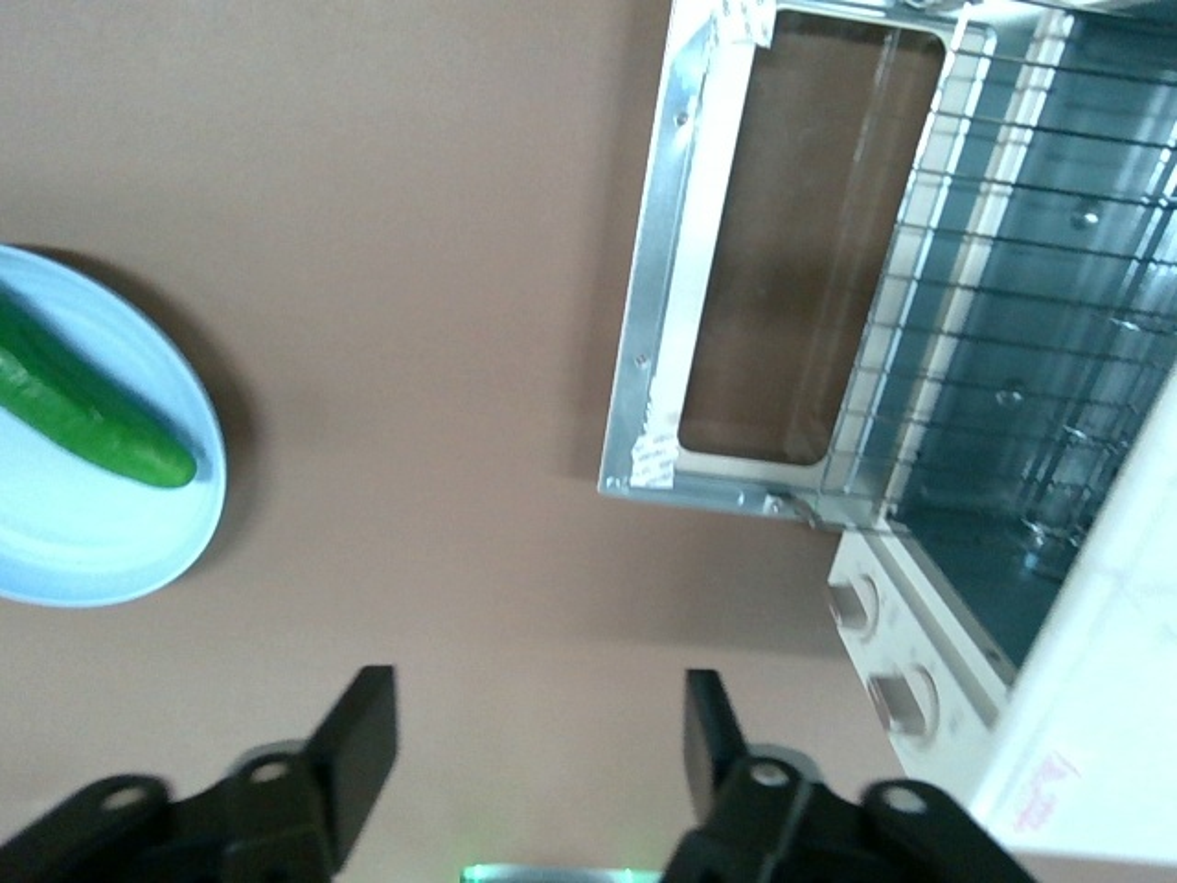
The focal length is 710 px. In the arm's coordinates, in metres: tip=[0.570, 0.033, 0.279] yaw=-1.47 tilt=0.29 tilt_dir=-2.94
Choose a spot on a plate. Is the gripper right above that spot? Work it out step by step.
Plate: pixel (92, 538)
Spot straight below the gripper: (564, 340)
Error right in the image ≈ -0.306 m
Error up in the image ≈ -0.119 m
Image right, in the arm's axes = (cos(yaw), sin(yaw)) = (cos(-1.47), sin(-1.47)) = (0.101, -0.995)
Image up, in the arm's axes = (-sin(yaw), cos(yaw)) = (0.995, 0.101)
Move = error right × image right + error up × image up = -0.306 × (0.101, -0.995) + (-0.119) × (0.995, 0.101) = (-0.149, 0.292) m
Goal = tip + move = (0.570, 0.033) + (-0.149, 0.292) = (0.421, 0.325) m
Distance to move = √((-0.149)² + 0.292²) = 0.328 m
Lined up (within 0.02 m)? 0.328 ≥ 0.02, so no
